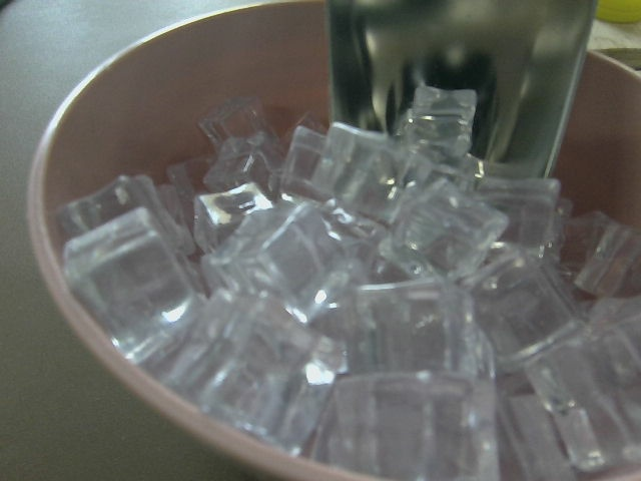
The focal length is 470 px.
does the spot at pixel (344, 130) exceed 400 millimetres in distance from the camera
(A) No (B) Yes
(A) No
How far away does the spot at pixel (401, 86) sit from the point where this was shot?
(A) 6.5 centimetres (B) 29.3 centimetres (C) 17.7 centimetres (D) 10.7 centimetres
(C) 17.7 centimetres
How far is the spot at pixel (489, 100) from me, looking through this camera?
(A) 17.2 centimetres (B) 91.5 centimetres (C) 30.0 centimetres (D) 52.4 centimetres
(A) 17.2 centimetres
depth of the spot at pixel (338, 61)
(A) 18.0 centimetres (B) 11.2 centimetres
(A) 18.0 centimetres
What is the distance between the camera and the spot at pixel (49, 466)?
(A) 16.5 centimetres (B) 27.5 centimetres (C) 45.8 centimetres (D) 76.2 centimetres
(A) 16.5 centimetres
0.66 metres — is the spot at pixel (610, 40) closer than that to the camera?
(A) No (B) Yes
(B) Yes
